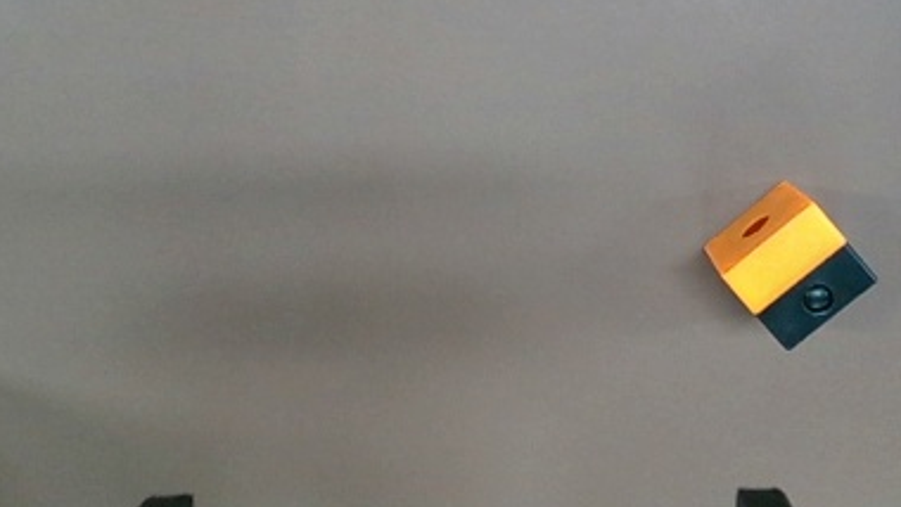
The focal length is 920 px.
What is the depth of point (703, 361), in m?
0.643
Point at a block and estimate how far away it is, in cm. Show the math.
Location: (788, 264)
Opposite edges: (745, 210), (831, 315)
Size in the image = sqrt((831 - 745)^2 + (315 - 210)^2) = 136 px
Real size: about 8.8 cm
Distance = focal length * real size / size in the image = 920 * 8.8 / 136 = 59.5 cm
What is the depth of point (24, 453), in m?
0.675
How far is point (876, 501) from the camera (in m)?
0.657
